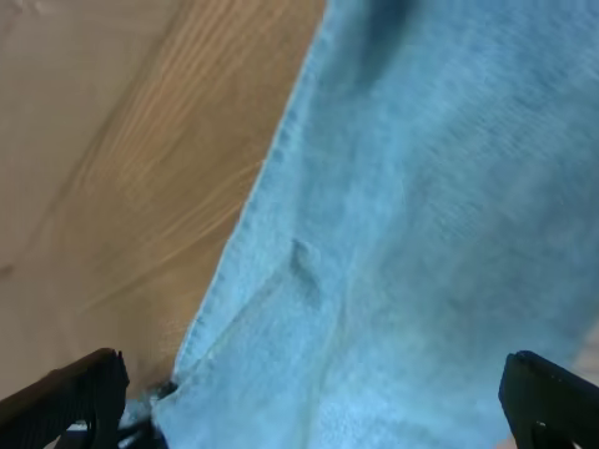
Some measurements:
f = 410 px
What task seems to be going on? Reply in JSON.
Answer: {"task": "handling a piece of blue cloth on a wooden-looking surface"}
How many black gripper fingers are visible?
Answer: Two black gripper fingers are visible.
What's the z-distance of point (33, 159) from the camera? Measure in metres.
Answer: 0.463 meters
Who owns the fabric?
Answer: I can't tell who owns the fabric from the photo.
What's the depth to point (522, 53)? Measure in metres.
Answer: 0.158 meters
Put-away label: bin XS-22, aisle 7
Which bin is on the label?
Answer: Bin XS-22
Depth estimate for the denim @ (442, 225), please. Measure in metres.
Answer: 0.197 meters
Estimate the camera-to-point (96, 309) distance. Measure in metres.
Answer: 0.581 meters
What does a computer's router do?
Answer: Forwards data between networks
